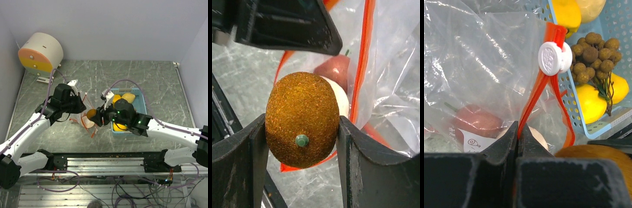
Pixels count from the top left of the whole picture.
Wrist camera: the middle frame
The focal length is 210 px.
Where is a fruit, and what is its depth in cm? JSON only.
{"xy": [302, 119], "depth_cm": 11.2}
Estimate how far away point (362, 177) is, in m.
0.075
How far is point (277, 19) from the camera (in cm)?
14.2
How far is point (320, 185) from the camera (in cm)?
31.3
